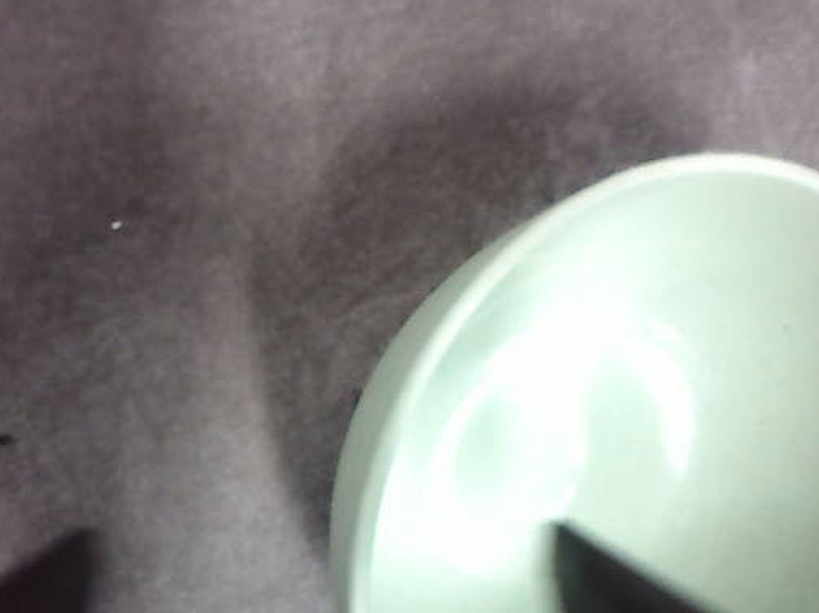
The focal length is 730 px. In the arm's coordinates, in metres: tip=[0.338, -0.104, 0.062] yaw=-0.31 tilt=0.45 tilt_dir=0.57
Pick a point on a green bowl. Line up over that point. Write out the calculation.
Green bowl: at (615, 374)
Spot straight below the gripper: (330, 544)
Offset right in the picture ~ 0.080 m
Offset up in the picture ~ 0.027 m
Picture right, in the arm's axes = (cos(yaw), sin(yaw)) = (cos(-0.31), sin(-0.31)) = (0.952, -0.305)
Picture up, in the arm's axes = (-sin(yaw), cos(yaw)) = (0.305, 0.952)
Move = offset right * picture right + offset up * picture up = 0.080 * (0.952, -0.305) + 0.027 * (0.305, 0.952) = (0.084, 0.001) m
Goal = tip + move = (0.338, -0.104) + (0.084, 0.001) = (0.422, -0.103) m
Distance to move = sqrt(0.084**2 + 0.001**2) = 0.084 m
Lined up before moving (within 0.02 m)? 0.084 >= 0.02, so no
